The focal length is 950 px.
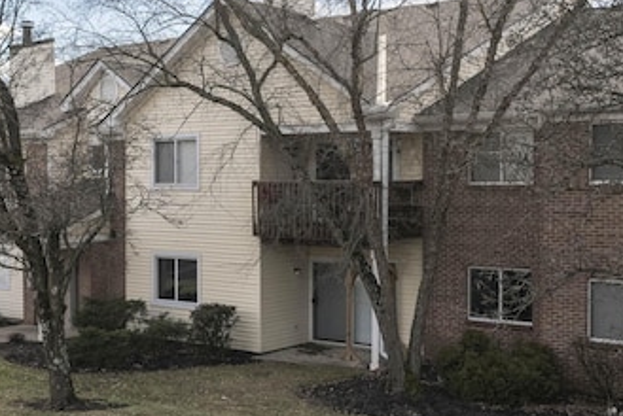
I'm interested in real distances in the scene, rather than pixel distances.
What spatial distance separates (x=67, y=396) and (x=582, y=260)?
8435 mm

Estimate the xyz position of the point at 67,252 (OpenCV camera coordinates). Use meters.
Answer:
(-4.67, 0.85, 17.82)

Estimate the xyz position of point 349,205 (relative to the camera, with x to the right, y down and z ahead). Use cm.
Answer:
(75, -6, 1898)

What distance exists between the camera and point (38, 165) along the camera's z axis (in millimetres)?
16371

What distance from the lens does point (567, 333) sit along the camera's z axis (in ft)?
59.6

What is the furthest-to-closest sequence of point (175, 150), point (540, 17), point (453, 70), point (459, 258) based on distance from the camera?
point (175, 150)
point (459, 258)
point (453, 70)
point (540, 17)

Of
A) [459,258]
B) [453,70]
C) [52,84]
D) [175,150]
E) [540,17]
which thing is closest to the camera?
[540,17]

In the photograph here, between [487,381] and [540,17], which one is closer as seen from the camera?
[540,17]

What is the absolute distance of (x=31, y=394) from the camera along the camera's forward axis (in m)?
16.3

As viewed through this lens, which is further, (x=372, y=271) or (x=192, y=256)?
(x=192, y=256)

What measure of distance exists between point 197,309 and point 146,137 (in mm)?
4789

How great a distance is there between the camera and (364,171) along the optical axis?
57.1 feet

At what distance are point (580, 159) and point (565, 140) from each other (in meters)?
1.43

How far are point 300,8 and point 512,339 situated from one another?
8091 millimetres

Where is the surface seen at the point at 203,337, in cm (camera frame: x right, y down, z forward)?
(-251, 301, 2182)

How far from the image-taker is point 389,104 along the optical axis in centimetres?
1950

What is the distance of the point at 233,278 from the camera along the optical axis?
884 inches

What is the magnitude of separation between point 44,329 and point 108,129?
701 cm

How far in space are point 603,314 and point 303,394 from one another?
5765 millimetres

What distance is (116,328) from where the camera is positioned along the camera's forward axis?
22511 mm

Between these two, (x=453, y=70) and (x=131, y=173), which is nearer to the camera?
(x=453, y=70)

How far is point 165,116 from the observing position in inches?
927

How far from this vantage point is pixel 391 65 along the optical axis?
21.4m
